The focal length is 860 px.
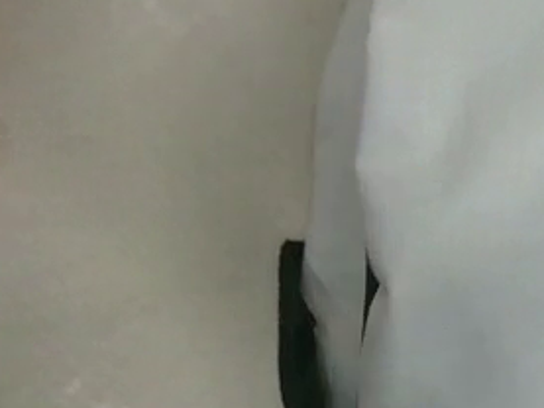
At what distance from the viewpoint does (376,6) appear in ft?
0.624

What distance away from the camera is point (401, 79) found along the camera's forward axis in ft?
0.607

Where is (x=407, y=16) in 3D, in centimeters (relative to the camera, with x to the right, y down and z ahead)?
(3.0, -4.1, 18.7)

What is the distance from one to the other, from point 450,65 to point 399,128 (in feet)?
0.058

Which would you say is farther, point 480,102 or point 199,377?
point 199,377

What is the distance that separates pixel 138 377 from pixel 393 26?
0.139 meters

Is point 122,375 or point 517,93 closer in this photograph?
point 517,93

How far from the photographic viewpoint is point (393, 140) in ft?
0.602

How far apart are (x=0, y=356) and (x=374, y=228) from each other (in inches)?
5.47

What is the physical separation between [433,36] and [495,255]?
50mm

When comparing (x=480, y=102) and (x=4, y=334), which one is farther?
(x=4, y=334)

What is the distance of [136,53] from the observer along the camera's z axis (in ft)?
0.863

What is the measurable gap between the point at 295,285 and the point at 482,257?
88 millimetres

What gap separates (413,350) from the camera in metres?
0.179

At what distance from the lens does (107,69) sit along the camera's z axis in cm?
26.3

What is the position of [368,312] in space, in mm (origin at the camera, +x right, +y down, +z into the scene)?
(22, 24, 186)

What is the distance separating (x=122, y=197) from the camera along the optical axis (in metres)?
0.264

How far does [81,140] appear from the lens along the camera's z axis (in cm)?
26.4

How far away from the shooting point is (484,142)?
0.181 m

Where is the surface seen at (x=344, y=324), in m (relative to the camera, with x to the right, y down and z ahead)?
(0.021, 0.034, 0.240)

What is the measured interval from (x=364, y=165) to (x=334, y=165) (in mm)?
72
